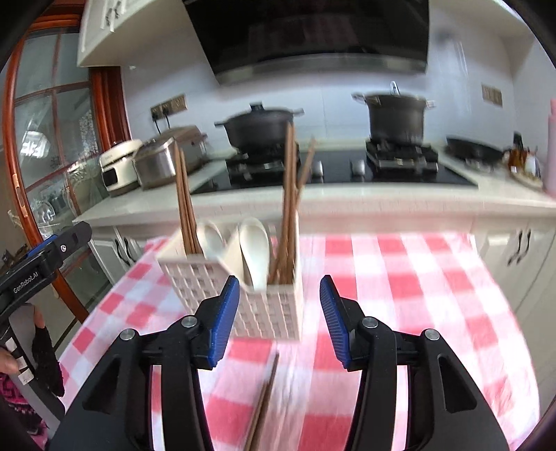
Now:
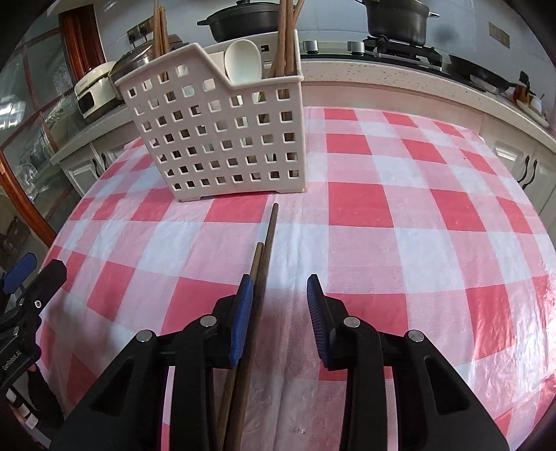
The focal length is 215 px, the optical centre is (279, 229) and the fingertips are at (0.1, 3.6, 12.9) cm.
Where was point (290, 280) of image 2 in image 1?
[283, 405]
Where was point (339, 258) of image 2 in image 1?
[316, 394]
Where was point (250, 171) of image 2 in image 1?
[260, 330]
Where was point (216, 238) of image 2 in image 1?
[236, 371]
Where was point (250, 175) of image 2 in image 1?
[260, 332]
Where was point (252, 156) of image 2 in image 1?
[262, 323]
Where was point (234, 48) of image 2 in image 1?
[247, 230]
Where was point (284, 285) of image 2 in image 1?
[279, 408]
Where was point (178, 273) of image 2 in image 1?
[209, 391]
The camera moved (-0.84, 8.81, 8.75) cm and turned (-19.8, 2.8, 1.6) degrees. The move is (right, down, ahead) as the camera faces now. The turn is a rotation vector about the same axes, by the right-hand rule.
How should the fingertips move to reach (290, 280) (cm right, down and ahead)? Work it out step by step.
Match in image 1: (283, 405)
Lens distortion: too large to triangulate
Estimated depth ≈ 14.5 cm
Right of the camera = (x - centre x) × depth / focal length = (290 - 279) × 14.5 / 215 = 0.7 cm
Down from the camera = (y - centre y) × depth / focal length = (280 - 229) × 14.5 / 215 = 3.4 cm
Offset = (right, down, depth) - fingertips = (0.7, 3.4, 14.5) - (0.1, 3.6, 12.9) = (0.6, -0.2, 1.6) cm
If I closed now, would that point be between the fingertips? no
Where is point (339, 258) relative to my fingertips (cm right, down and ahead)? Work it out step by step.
Match in image 1: (316, 394)
Lens distortion: too large to triangulate
Estimated depth ≈ 15.1 cm
Right of the camera ≈ 4.3 cm
Down from the camera ≈ 2.2 cm
Offset = (right, down, depth) - fingertips = (4.3, 2.2, 15.1) - (0.1, 3.6, 12.9) = (4.2, -1.4, 2.2) cm
If I closed now, would that point be between the fingertips? no
